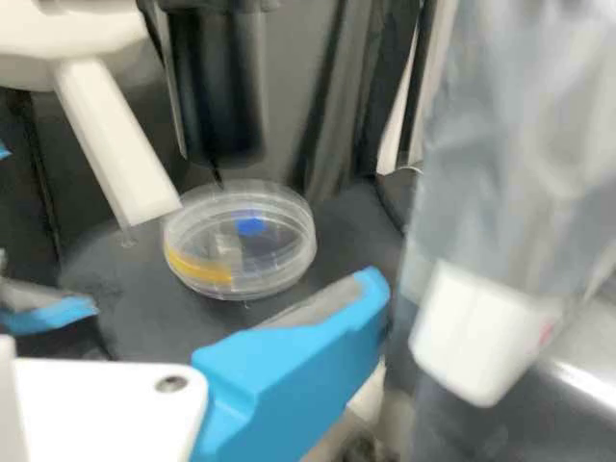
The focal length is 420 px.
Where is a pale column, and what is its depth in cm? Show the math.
Pixel: (116, 144)
Opposite edges: (73, 60), (153, 219)
Apparent size = sqrt((153 - 73)^2 + (219 - 60)^2) = 178 px
True size ≈ 14.2 cm
Distance from the camera = focal length * true size / apparent size = 420 * 14.2 / 178 = 33.5 cm
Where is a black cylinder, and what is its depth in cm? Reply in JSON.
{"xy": [214, 91], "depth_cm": 19.3}
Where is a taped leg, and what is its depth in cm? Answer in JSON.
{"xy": [515, 164], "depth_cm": 7.9}
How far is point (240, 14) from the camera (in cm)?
17.9
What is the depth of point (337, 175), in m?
1.123
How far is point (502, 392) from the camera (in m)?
0.091
